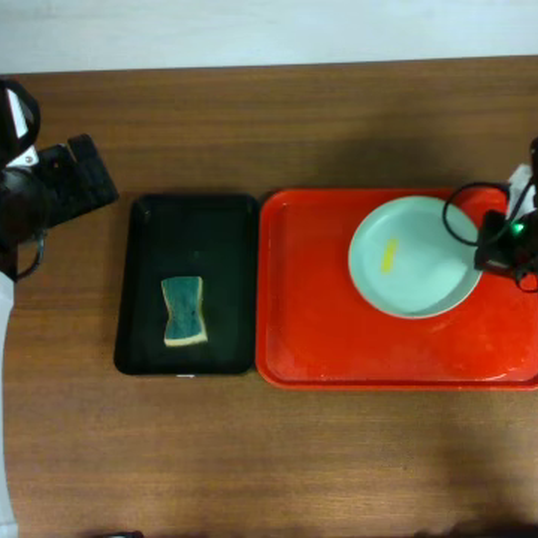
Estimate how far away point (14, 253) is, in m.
0.48
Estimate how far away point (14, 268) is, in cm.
47.7
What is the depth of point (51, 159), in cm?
61.0
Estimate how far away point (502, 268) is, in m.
0.83
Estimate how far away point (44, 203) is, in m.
0.57
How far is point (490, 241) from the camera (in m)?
0.83
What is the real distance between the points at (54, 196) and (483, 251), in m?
0.48
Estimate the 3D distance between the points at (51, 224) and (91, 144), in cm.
8.4
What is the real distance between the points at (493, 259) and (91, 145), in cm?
47.2
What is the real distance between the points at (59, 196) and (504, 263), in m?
0.51
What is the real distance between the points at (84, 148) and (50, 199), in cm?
7.0
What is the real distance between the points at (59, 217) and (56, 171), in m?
0.04
